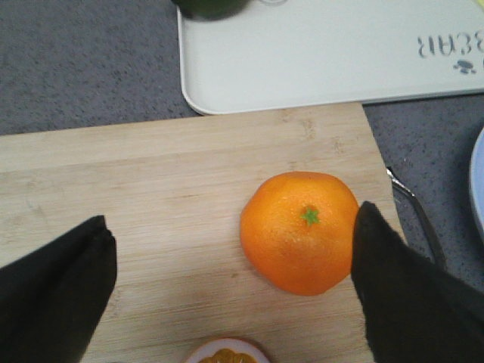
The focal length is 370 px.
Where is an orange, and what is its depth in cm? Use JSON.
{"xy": [298, 218], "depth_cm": 20.3}
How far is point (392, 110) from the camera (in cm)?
33.1
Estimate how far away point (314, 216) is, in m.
0.203
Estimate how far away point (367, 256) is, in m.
0.099
